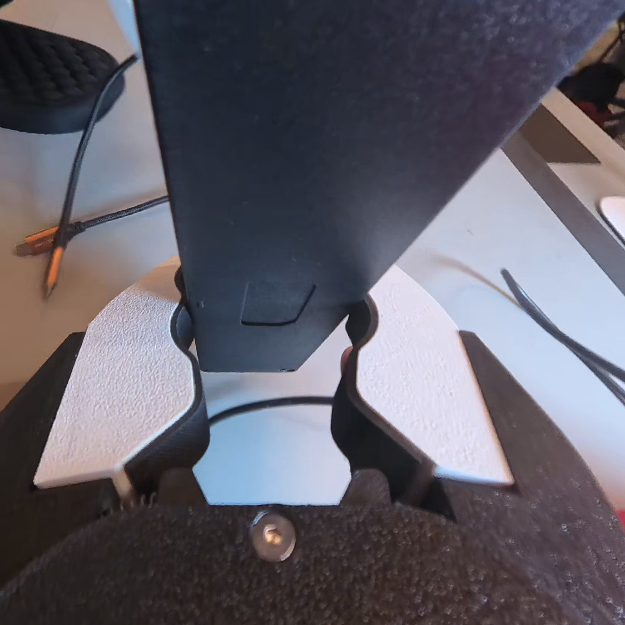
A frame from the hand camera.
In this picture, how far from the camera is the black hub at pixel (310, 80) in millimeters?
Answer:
43 mm or so.
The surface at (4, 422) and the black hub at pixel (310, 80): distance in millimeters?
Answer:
Approximately 79 mm.
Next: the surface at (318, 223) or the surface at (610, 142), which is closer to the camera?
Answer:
The surface at (318, 223) sits closer.
